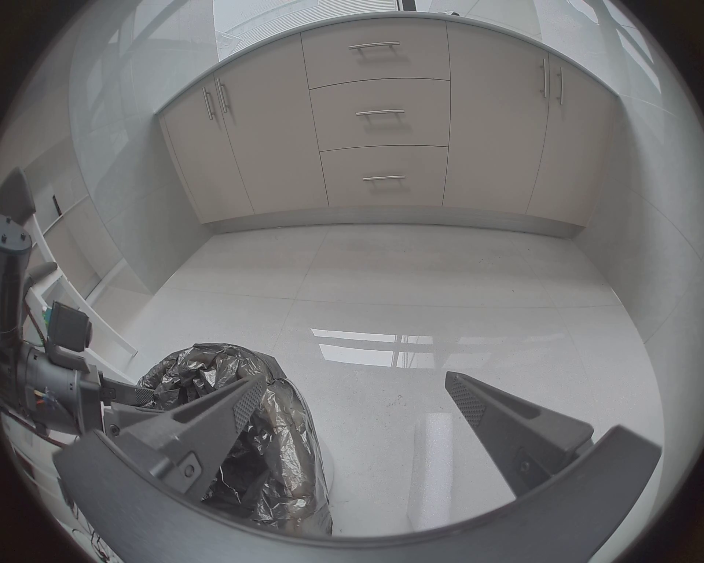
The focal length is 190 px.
Q: Camera-wise, point column 278, row 378 or point column 294, row 227, which is closer?
A: point column 278, row 378
Q: How long would a straight line from point column 294, row 227 to point column 385, row 174 be (centimeters)?
A: 51.0
Q: How far would I have to move to get from point column 369, row 282 to point column 246, row 195 in a straight line (centimeters)?
A: 69.1
Q: From the camera, how far is point column 469, row 367 (centimeters)?
A: 34.4
Q: Between point column 369, row 282 and point column 246, row 195, what's closest to the camera?
A: point column 369, row 282
Q: Is the gap between the camera and point column 385, row 174 smaller than 30 centimeters?
A: no
Q: How far into the scene is point column 181, row 270, counting from the camera (centimeters)?
A: 76.1
